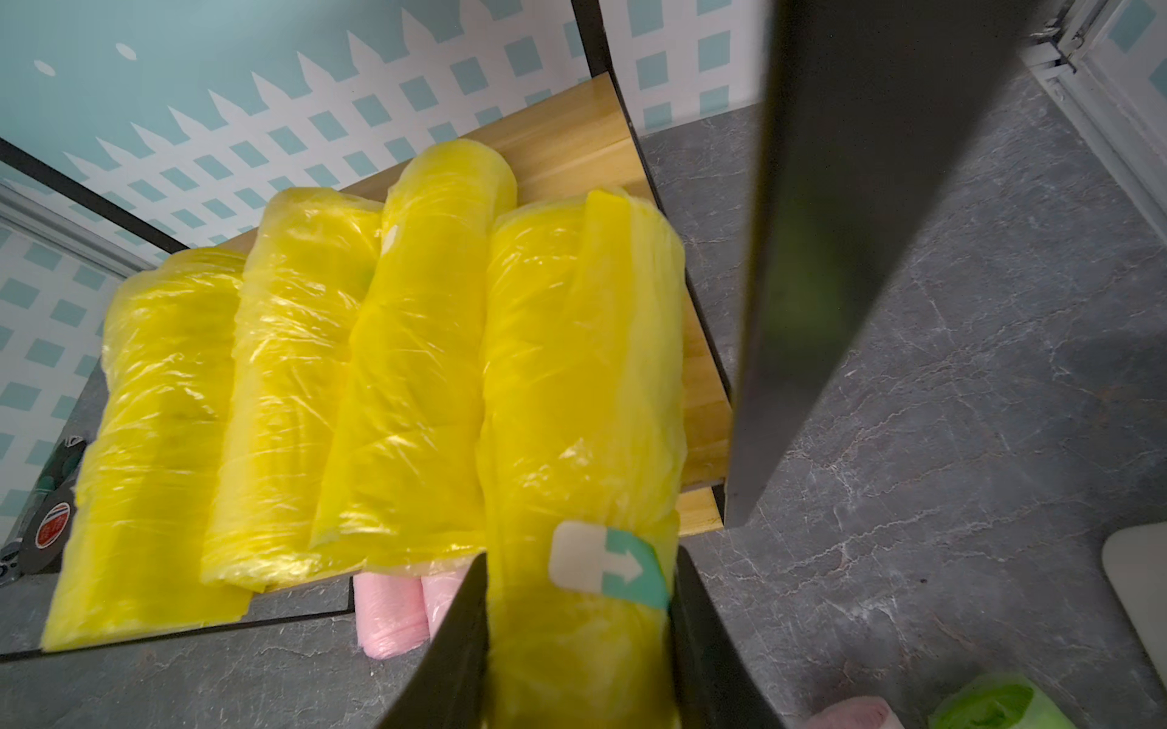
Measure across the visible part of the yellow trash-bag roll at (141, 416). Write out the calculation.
Real size ≈ 12.1 cm
Endpoints: (138, 274), (146, 635)
Size in pixels = √((146 - 138)² + (635 - 274)²) = 361 px
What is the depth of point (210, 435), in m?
0.15
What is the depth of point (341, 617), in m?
0.33
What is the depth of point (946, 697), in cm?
21.2
